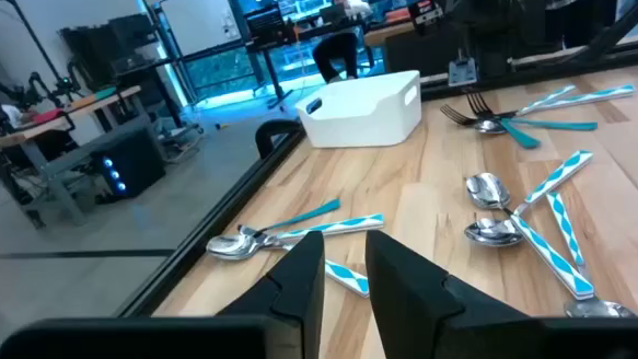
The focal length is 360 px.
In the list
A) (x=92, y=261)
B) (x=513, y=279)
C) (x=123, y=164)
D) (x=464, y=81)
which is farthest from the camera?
(x=123, y=164)

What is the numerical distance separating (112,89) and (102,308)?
2.264 metres

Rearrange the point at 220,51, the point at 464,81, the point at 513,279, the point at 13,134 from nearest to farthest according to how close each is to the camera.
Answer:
the point at 513,279, the point at 464,81, the point at 13,134, the point at 220,51

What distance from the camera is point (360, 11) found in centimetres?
374.2

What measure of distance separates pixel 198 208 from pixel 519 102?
90.47 inches

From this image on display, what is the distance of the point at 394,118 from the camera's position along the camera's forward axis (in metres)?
0.543

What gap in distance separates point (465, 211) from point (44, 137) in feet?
11.168

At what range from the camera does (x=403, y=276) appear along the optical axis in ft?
0.244

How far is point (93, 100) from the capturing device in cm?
303.6

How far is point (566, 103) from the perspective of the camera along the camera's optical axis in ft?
1.708

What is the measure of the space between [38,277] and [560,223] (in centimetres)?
288.4

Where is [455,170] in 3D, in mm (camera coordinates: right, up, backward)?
(170, 11, -444)

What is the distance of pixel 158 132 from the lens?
3928 millimetres

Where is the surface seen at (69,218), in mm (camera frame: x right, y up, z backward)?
(-2202, -343, -3056)

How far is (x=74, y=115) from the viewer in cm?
282.3

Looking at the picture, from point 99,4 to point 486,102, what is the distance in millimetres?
4961

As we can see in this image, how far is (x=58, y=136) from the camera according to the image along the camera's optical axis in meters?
2.882

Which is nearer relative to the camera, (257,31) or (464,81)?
(464,81)

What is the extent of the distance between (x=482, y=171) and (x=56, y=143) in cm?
340.9

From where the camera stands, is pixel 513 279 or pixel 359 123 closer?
pixel 513 279

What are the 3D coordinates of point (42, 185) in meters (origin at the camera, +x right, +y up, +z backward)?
(-2.323, -0.050, -2.901)

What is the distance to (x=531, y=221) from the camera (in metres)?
0.328
